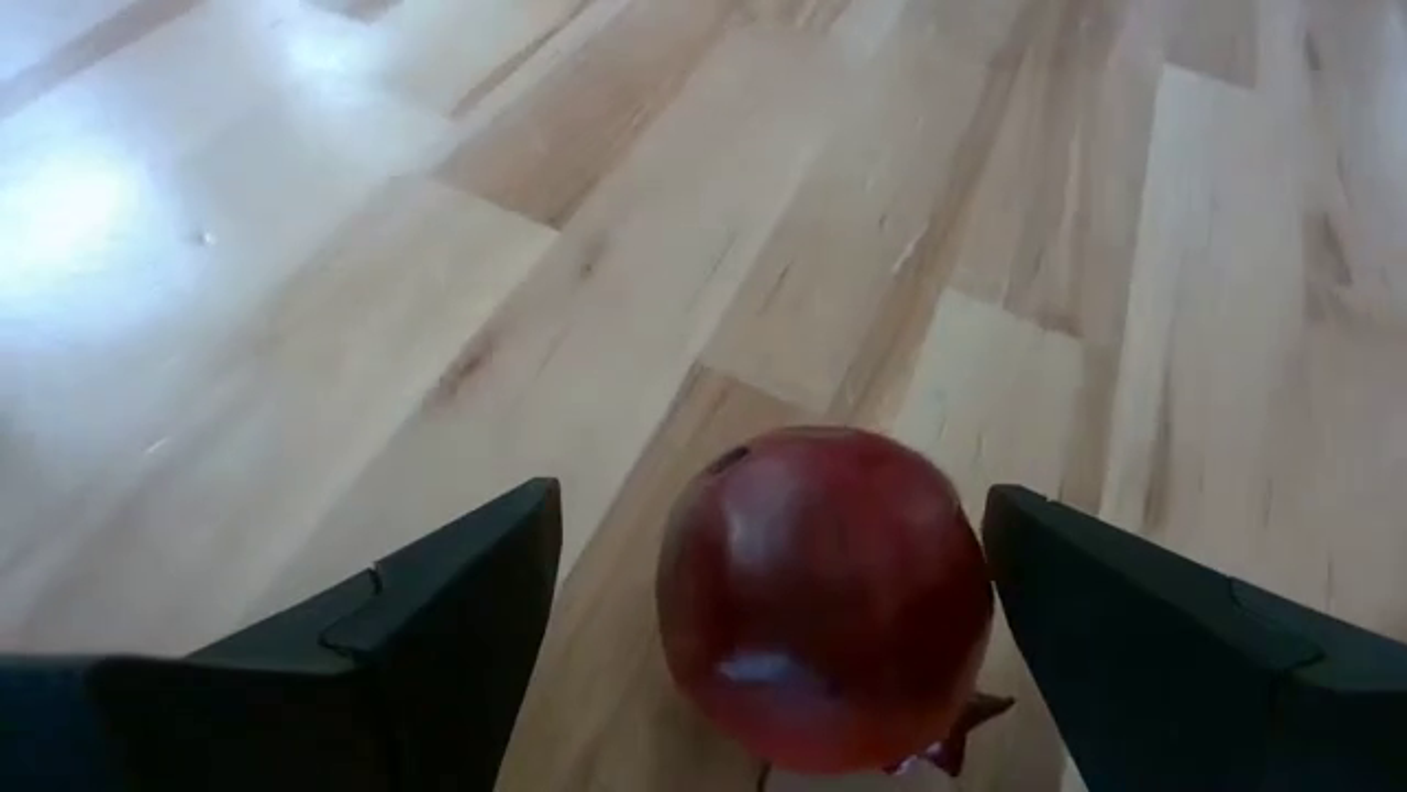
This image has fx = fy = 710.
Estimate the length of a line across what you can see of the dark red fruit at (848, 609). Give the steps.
Physical span ≈ 4.6 cm
Edge pixels: (662, 642), (991, 584)
Span in the image = √((991 - 662)² + (642 - 584)²) = 334 px
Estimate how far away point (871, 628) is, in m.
0.087
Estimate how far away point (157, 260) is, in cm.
15.3
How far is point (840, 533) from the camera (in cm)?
9.0
